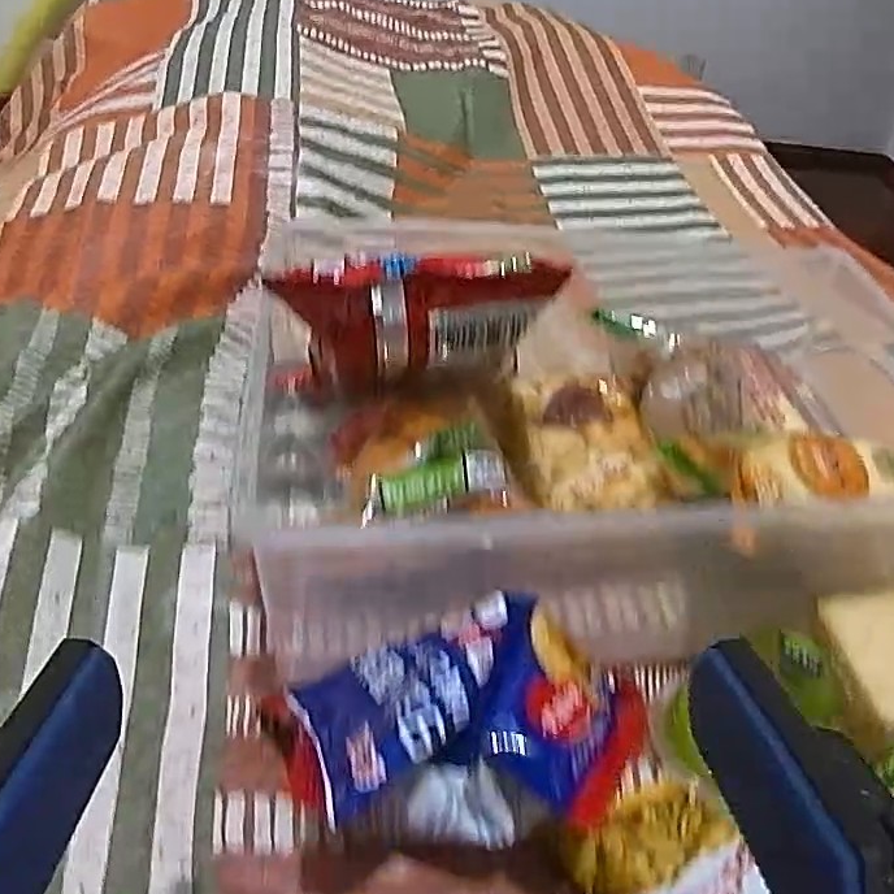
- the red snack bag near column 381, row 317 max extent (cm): 8
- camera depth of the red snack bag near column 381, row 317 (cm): 24
